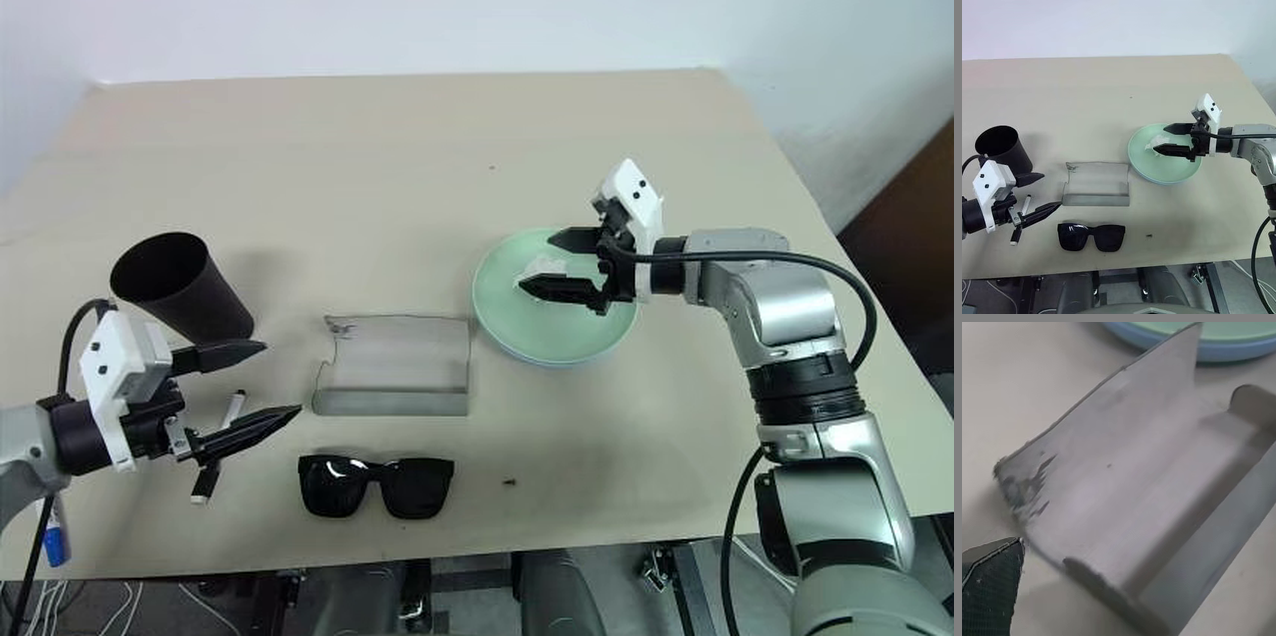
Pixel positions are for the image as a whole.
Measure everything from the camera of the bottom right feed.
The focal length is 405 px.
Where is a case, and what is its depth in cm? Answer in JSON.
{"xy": [1178, 515], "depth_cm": 21.0}
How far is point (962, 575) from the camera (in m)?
0.07
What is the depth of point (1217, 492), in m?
0.22
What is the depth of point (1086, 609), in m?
0.18
